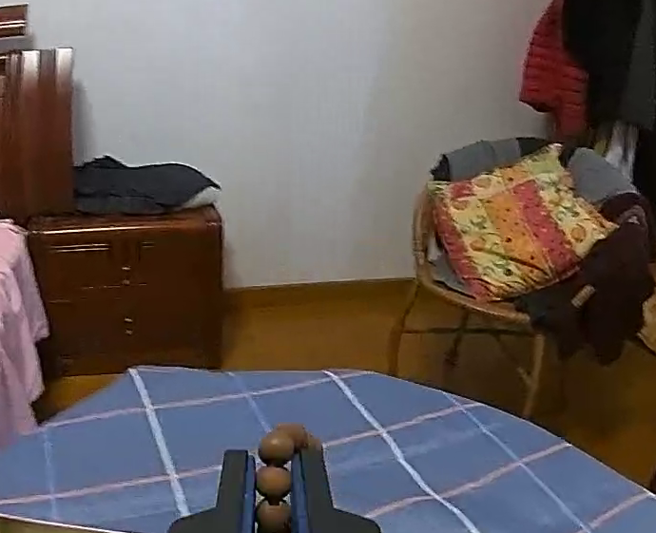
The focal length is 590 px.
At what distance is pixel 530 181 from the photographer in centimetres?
149.1

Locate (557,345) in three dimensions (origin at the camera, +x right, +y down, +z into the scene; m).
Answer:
(0.522, 0.168, 1.247)

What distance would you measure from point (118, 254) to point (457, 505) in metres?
1.28

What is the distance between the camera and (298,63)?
189.4 cm

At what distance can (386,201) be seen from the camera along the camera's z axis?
218.8cm

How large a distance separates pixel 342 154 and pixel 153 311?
2.948 ft

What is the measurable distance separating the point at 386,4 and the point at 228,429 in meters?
1.84

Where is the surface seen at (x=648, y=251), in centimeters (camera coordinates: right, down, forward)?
(77.8, -5.1, 126.8)

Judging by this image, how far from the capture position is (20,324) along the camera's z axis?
3.771 feet

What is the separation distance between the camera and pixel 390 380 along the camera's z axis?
0.57 meters

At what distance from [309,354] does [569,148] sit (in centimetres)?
100.8

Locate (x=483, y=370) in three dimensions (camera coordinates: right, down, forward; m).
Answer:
(0.502, 0.323, 1.813)

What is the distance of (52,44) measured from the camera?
5.150 feet

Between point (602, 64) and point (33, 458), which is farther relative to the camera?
point (602, 64)

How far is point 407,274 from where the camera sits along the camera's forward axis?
233.1 centimetres

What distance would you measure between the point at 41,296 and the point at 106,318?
0.628 ft

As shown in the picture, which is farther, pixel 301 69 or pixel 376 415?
pixel 301 69

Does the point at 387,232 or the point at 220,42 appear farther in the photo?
the point at 387,232

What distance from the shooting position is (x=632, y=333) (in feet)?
4.13

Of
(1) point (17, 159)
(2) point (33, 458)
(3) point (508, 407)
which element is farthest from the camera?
(3) point (508, 407)

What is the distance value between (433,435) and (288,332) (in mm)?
1483

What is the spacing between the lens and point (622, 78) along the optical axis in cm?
160.1

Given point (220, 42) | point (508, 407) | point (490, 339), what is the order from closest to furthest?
point (508, 407), point (220, 42), point (490, 339)
